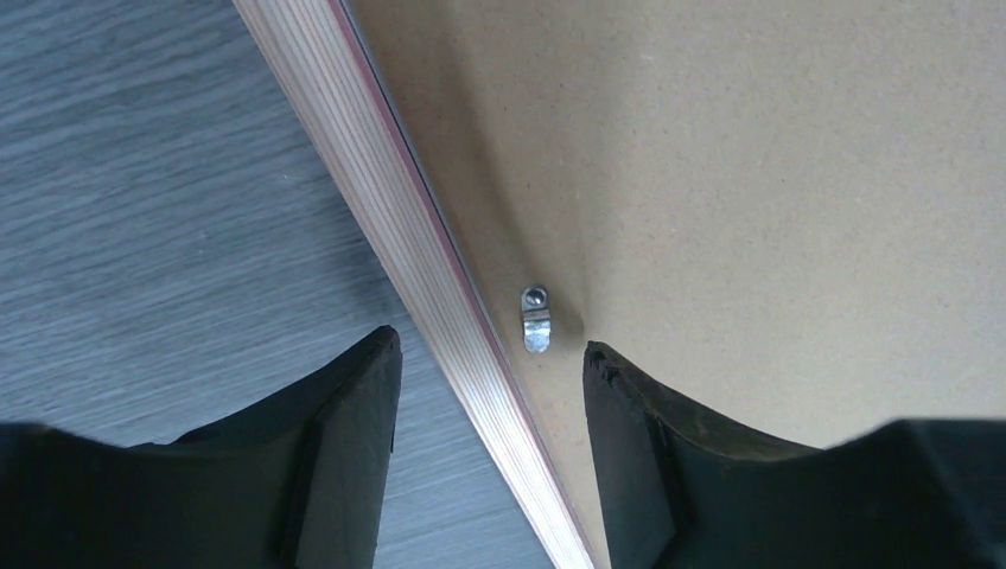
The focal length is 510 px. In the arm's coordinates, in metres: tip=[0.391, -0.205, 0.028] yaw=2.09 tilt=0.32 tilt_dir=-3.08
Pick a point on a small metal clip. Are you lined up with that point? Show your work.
Small metal clip: pixel (535, 317)
Going straight down, the gripper lands at: (489, 335)
Offset right in the image ≈ 0.015 m
Offset up in the image ≈ 0.003 m
Image right, in the arm's axes = (cos(yaw), sin(yaw)) = (cos(2.09), sin(2.09)) = (-0.496, 0.868)
Image up, in the arm's axes = (-sin(yaw), cos(yaw)) = (-0.868, -0.496)
Move = offset right × image right + offset up × image up = 0.015 × (-0.496, 0.868) + 0.003 × (-0.868, -0.496) = (-0.010, 0.012) m
New position = tip + move = (0.391, -0.205) + (-0.010, 0.012) = (0.381, -0.193) m
Length of the move = √((-0.010)² + 0.012²) = 0.016 m
Lined up (within 0.02 m)? 0.016 < 0.02, so yes
